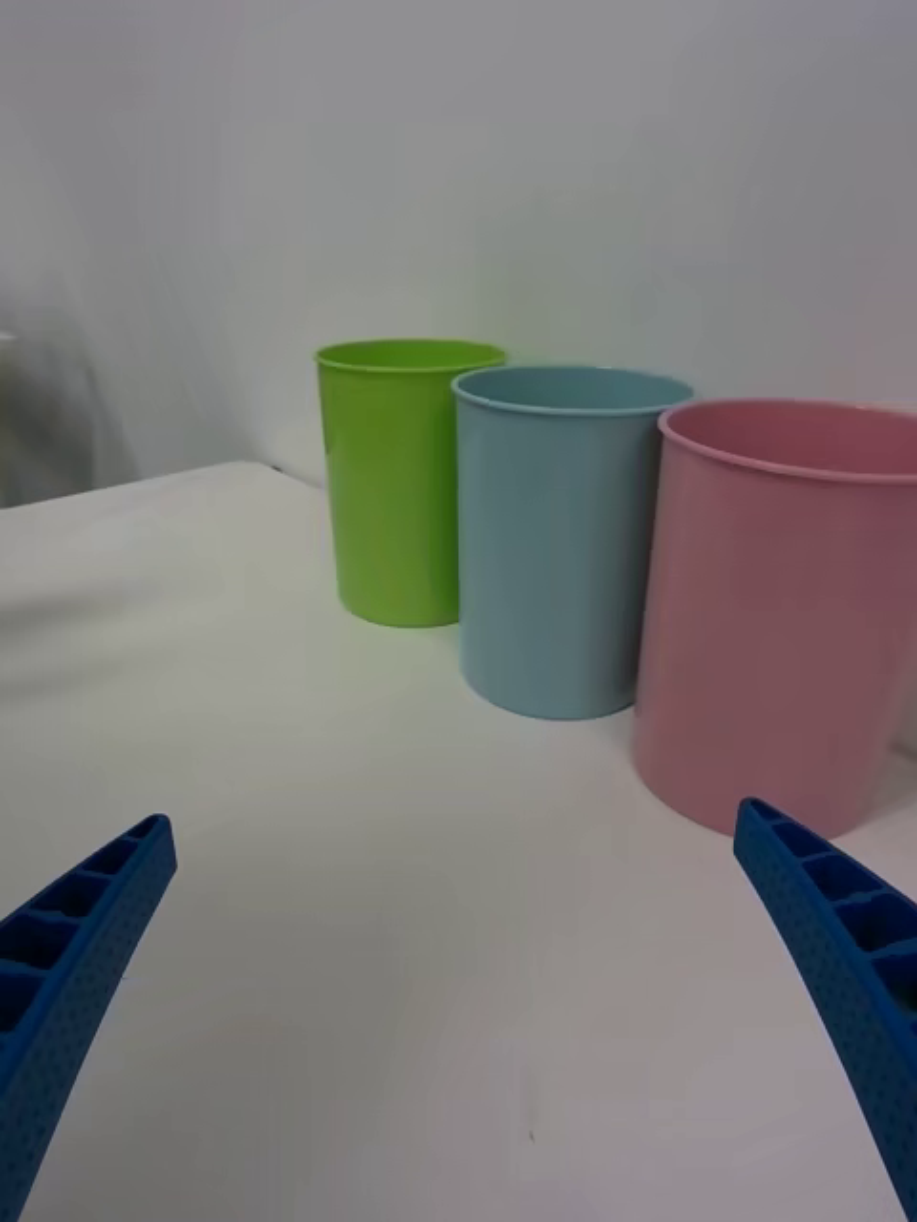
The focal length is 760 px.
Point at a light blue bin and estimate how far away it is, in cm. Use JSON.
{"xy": [554, 493], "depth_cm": 45.8}
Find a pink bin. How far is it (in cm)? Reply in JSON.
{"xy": [782, 625], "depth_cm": 36.8}
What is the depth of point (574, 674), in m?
0.521
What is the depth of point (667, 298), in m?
0.539
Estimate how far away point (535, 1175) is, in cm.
27.9
